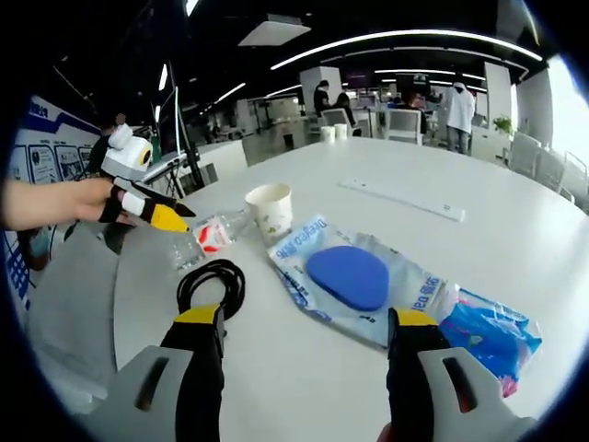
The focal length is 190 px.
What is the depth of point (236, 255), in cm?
29.4
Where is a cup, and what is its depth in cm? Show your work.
Pixel: (279, 223)
Edges: (255, 221), (291, 202)
Size in pixels = √((291 − 255)² + (221 − 202)²) = 41 px
True size ≈ 5.7 cm
Depth = focal length × true size ÷ size in pixels = 190 × 5.7 ÷ 41 = 26.4 cm
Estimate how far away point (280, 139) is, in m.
4.362
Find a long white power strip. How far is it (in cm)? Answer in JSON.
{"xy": [446, 211], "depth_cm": 29.7}
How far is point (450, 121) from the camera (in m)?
1.606
